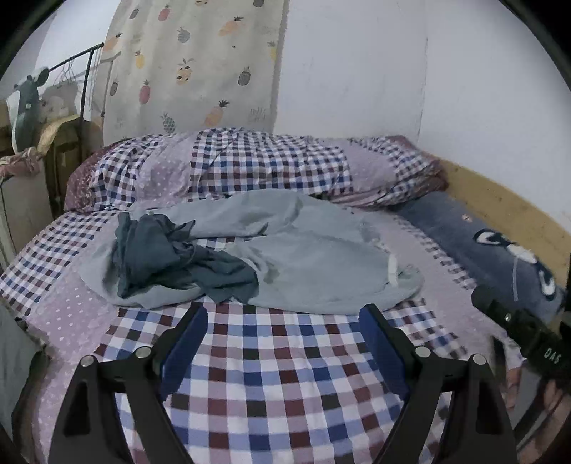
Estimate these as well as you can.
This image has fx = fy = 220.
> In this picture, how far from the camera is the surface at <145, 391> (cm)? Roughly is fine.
5 centimetres
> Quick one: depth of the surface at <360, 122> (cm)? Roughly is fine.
115 centimetres
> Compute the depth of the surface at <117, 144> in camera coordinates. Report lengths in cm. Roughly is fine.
75 centimetres
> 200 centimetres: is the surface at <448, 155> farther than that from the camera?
no
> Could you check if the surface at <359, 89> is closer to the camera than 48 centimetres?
no
